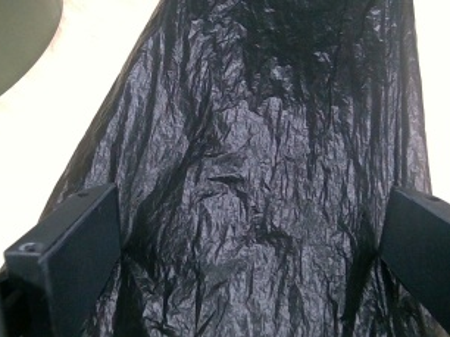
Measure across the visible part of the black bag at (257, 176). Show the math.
True size ≈ 11.5 cm
Opposite edges: (62, 176), (428, 176)
Apparent size = 428 - 62 = 366 px
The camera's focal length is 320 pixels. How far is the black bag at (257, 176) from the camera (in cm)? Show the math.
Depth = focal length * true size / apparent size = 320 * 11.5 / 366 = 10.1 cm
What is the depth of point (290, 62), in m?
0.128
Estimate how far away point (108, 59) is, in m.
0.143
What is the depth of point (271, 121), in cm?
11.0
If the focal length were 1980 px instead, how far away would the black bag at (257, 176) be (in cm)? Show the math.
Depth = focal length * true size / apparent size = 1980 * 11.5 / 366 = 62.2 cm
